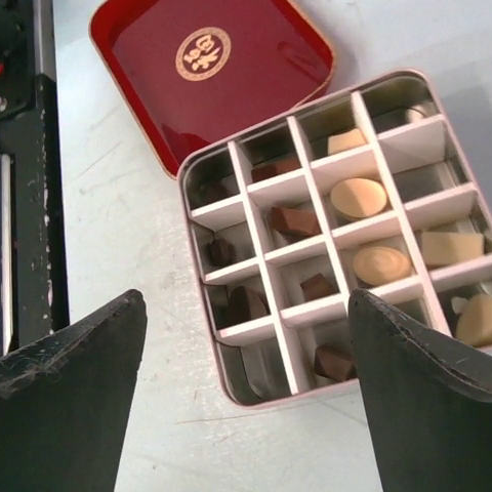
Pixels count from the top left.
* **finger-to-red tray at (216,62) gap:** 31.6 cm
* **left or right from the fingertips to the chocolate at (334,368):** right
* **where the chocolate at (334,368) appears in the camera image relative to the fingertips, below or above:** below
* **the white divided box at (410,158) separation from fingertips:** 20.5 cm
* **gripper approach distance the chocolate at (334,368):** 3.6 cm
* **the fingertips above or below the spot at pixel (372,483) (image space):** above
